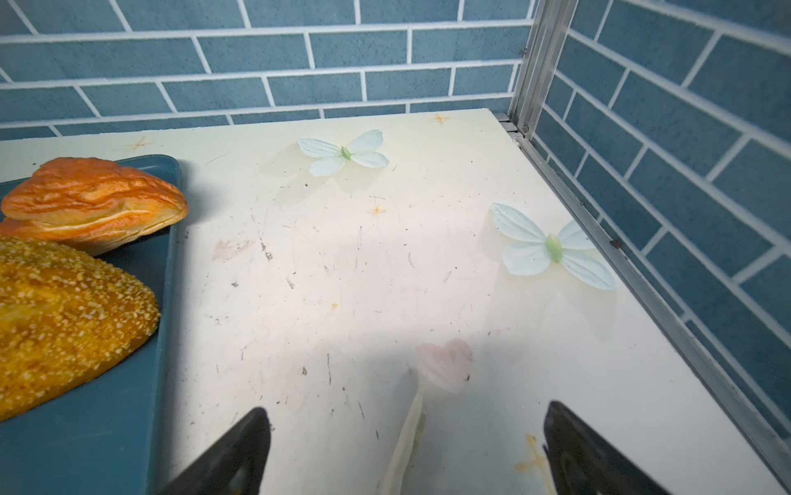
- The gripper needs to line up with the tray at (x=86, y=428); what side-to-side move does that take?
a. 16.9 centimetres to the left
b. 16.9 centimetres to the right
- a
- The gripper needs to line up with the flat pastry at (x=90, y=201); what side-to-side move does that take?
a. 22.4 centimetres to the right
b. 22.4 centimetres to the left
- b
- Along the direction of approach, how far does the tray at (x=86, y=428) lie ahead of the tips?
a. 1.6 centimetres
b. 0.3 centimetres
c. 0.7 centimetres
d. 3.6 centimetres
- d
- Compute the displacement from the fingertips to the pale strip at (x=404, y=454) in the end-effector frame.
a. 0.3 centimetres to the right, 6.6 centimetres up, 2.7 centimetres forward
b. 0.3 centimetres to the right, 6.6 centimetres down, 2.7 centimetres forward
- b
- Am I supposed to move up or down in my camera frame to point at the flat pastry at (x=90, y=201)?
a. up
b. down
- a
- How far ahead along the tool axis is the flat pastry at (x=90, y=201) from the TCP?
a. 91.4 centimetres
b. 48.8 centimetres
c. 26.1 centimetres
d. 13.9 centimetres
- d
